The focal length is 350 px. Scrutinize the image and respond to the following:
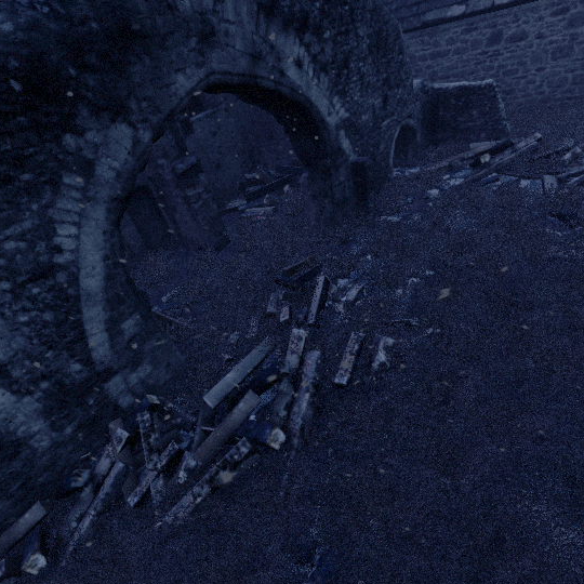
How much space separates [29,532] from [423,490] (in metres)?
4.57

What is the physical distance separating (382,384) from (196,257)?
576 centimetres

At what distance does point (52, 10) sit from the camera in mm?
3291

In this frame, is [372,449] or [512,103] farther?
[512,103]

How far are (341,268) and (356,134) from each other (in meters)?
2.87

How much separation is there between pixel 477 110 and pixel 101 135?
29.5 ft

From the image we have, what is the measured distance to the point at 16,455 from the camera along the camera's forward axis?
3643 mm

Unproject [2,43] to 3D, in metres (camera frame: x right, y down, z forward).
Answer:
(-2.47, -2.11, 2.95)

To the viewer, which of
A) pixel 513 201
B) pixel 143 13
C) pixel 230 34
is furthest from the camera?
pixel 513 201

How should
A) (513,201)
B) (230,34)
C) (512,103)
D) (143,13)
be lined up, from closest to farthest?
1. (143,13)
2. (230,34)
3. (513,201)
4. (512,103)

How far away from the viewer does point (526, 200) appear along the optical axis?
22.6 ft

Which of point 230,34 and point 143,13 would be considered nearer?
point 143,13

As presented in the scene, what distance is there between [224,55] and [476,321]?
4.84 m

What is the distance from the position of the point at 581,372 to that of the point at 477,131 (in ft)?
24.5

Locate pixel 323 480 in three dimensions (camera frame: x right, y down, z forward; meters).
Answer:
(0.33, 2.02, 3.59)

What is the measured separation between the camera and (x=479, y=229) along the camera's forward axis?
6.54 metres

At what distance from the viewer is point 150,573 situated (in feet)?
10.3

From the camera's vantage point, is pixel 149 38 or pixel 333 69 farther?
pixel 333 69

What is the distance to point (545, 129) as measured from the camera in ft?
29.8

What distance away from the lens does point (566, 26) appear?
9316 millimetres

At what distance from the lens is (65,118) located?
11.2ft

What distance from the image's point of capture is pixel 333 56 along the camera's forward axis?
20.4ft

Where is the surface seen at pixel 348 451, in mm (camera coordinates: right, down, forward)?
(655, 1869, 3974)
